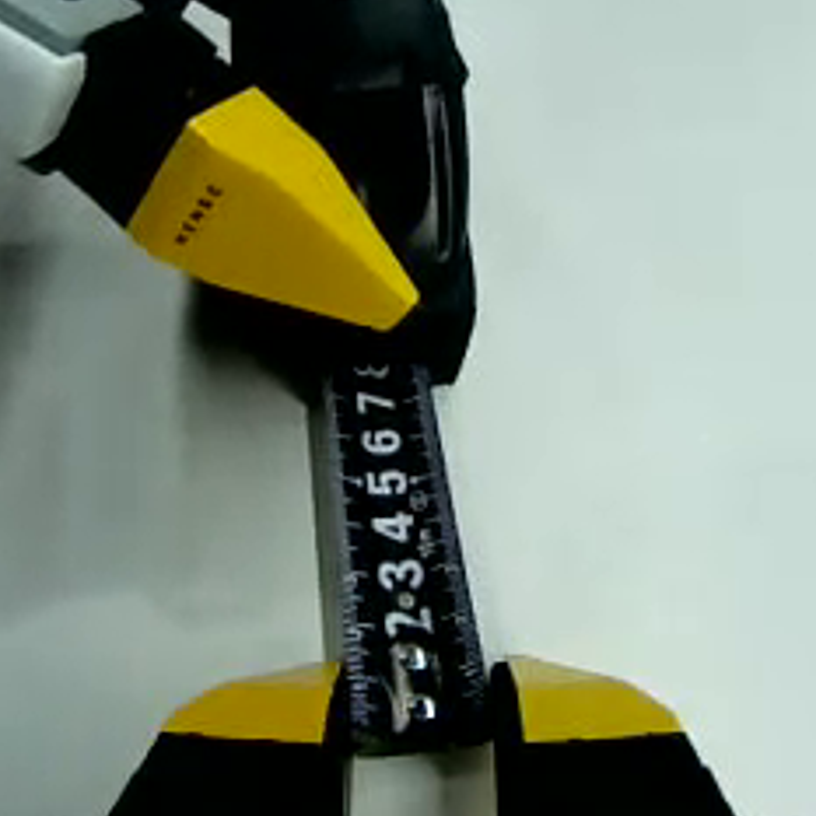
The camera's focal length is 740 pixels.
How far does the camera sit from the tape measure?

Close to 0.114 m.

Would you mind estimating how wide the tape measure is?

Somewhere near 0.024 m.

